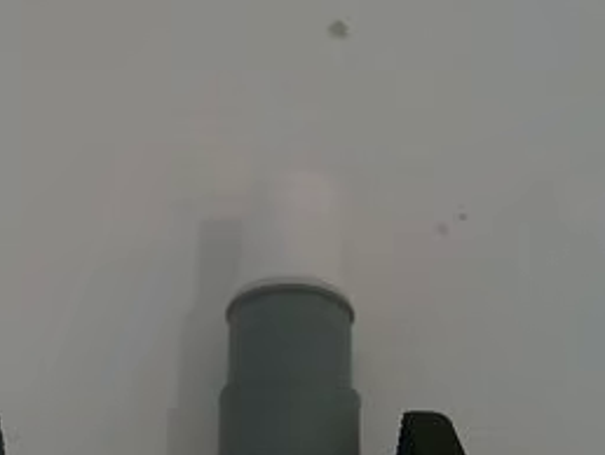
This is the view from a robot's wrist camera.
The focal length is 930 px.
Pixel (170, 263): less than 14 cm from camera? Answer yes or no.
no

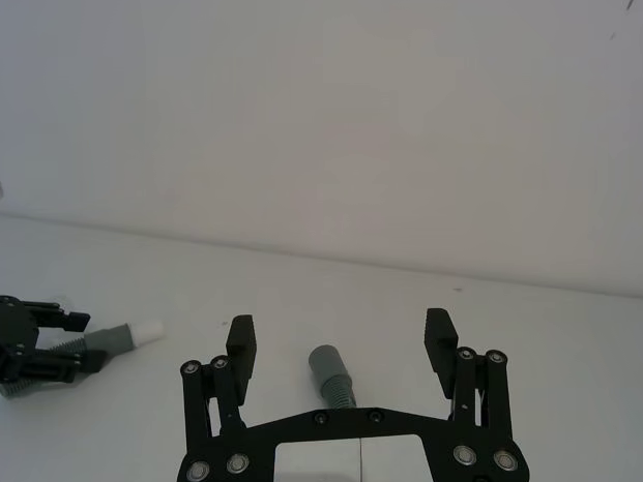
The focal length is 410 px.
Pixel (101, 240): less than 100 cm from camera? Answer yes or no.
yes

